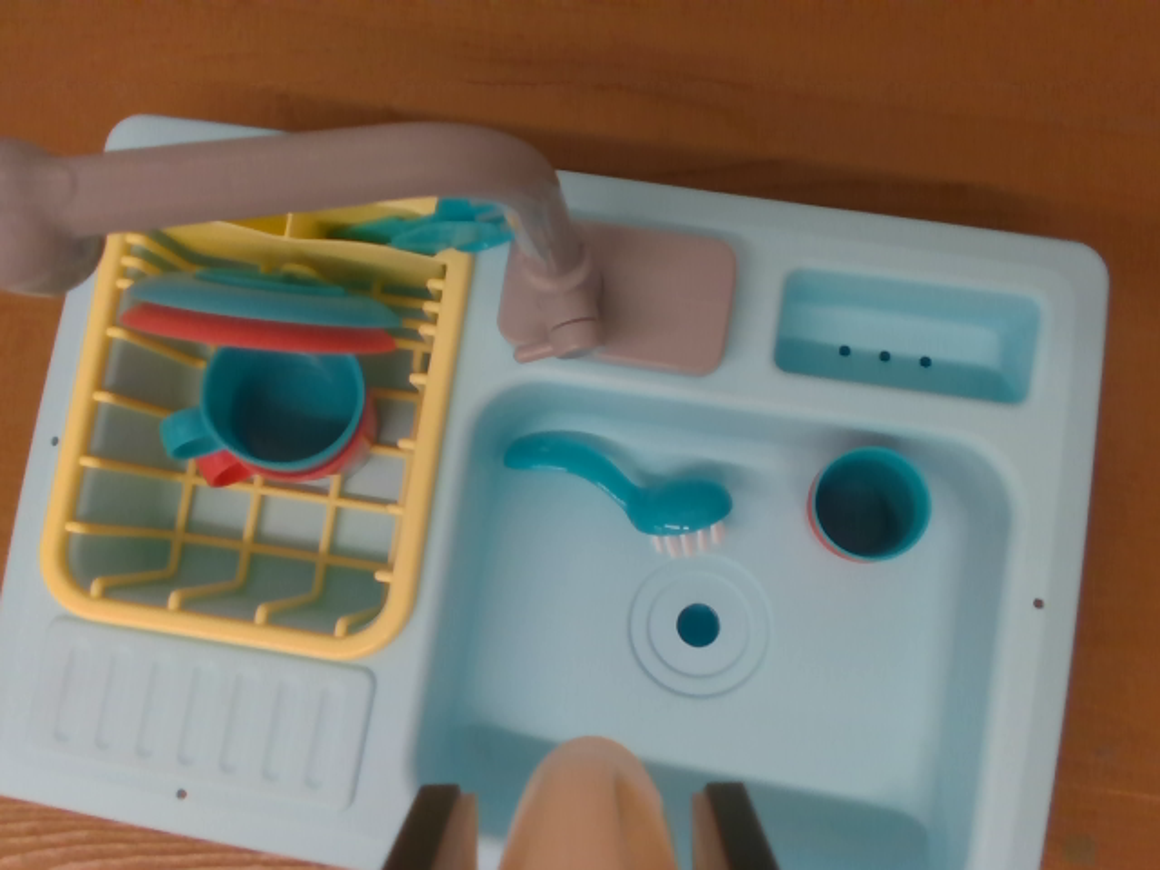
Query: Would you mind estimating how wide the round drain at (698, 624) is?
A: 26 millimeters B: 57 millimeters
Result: B: 57 millimeters
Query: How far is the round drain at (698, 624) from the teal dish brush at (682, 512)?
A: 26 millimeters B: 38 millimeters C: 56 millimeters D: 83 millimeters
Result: C: 56 millimeters
